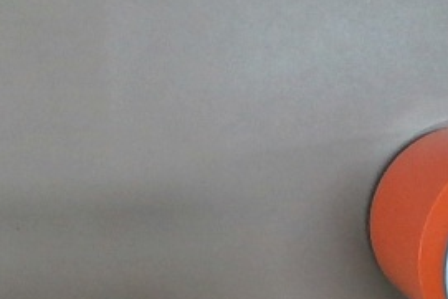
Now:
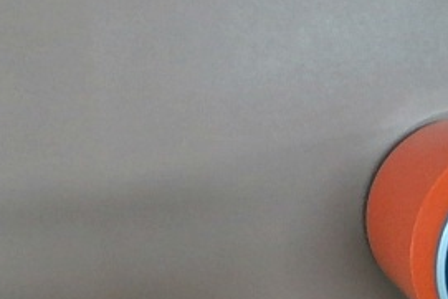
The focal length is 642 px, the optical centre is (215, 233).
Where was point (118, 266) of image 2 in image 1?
[122, 258]
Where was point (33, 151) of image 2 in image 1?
[43, 140]
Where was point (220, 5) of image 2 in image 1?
[236, 5]
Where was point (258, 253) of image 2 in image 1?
[262, 251]
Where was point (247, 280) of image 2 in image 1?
[249, 276]
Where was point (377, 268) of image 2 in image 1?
[378, 270]
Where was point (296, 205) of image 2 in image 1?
[302, 205]
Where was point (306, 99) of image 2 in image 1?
[316, 101]
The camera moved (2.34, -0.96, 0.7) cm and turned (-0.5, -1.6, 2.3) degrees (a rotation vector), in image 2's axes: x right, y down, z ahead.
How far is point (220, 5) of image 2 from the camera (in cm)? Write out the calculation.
Same point in image 1: (236, 5)
Lens distortion: small
Without the rotation = (236, 5) rotated by (0.5, 1.6, -2.3) degrees = (245, -3)
Parallax in x = 245 - 220 = 25 px
Pixels from centre = 245 - 215 = 30 px
Depth = (focal length × move right - pixels from centre × move ahead) / parallax = (642 × 2.34 - 30 × 0.7) / 25 = (1502.28 - 21) / 25 = 1481.28 / 25 = 59.3 cm
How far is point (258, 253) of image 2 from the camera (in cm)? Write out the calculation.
Same point in image 1: (262, 251)
Lens distortion: small
Without the rotation = (262, 251) rotated by (0.5, 1.6, -2.3) degrees = (281, 243)
Parallax in x = 281 - 258 = 23 px
Pixels from centre = 281 - 215 = 66 px
Depth = (focal length × move right - pixels from centre × move ahead) / parallax = (642 × 2.34 - 66 × 0.7) / 23 = (1502.28 - 46.2) / 23 = 1456.08 / 23 = 63.3 cm
